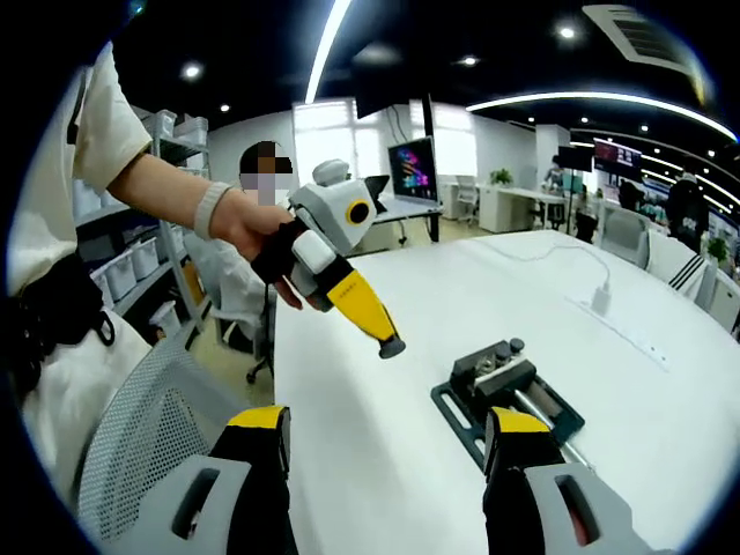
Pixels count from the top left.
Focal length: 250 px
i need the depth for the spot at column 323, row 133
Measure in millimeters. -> roughly 3570 millimeters
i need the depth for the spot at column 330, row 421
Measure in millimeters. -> roughly 243 millimeters
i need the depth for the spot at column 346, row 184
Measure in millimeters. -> roughly 212 millimeters
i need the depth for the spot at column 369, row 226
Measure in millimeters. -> roughly 252 millimeters
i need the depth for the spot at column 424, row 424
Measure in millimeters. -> roughly 233 millimeters
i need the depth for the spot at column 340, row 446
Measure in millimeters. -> roughly 214 millimeters
